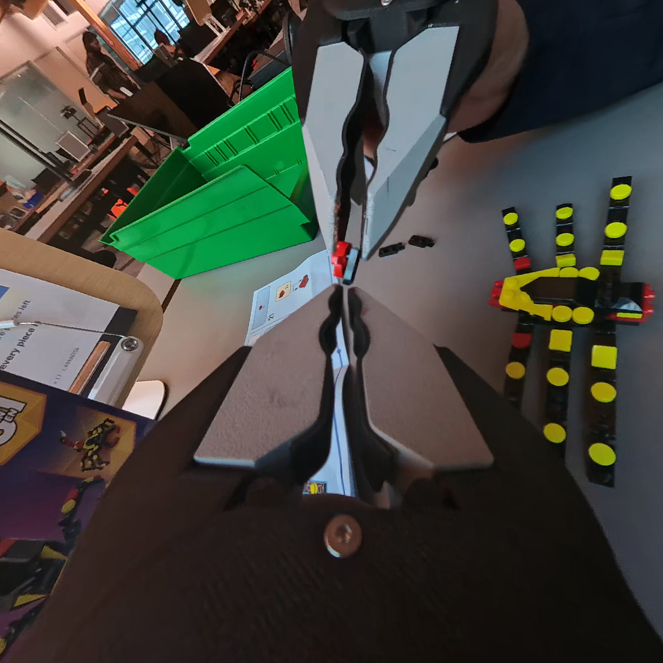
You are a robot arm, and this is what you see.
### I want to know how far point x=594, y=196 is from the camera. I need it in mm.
181 mm

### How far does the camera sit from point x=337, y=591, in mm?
46 mm

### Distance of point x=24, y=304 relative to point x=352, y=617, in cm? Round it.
33 cm

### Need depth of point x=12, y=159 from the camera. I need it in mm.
4882 mm

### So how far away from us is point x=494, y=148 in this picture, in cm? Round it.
25 cm

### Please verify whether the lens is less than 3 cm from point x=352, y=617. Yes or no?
No

